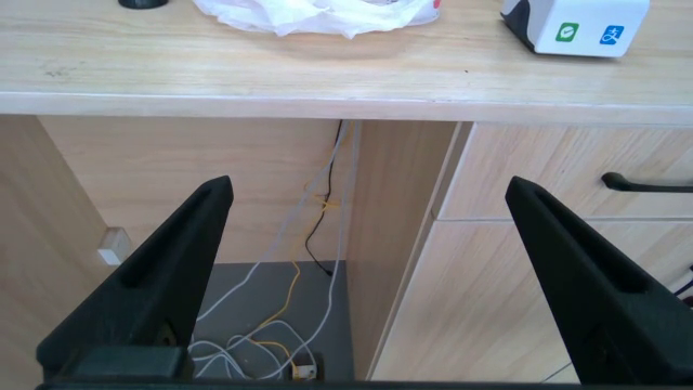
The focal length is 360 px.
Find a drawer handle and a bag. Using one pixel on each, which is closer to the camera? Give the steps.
Drawer handle: pixel (614, 180), depth ≈ 35.9 cm
Bag: pixel (348, 17), depth ≈ 30.8 cm
Depths: 30.8 < 35.9
Closer to the camera: bag
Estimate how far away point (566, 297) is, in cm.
9.4
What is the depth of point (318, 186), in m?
0.983
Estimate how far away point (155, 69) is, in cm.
29.5
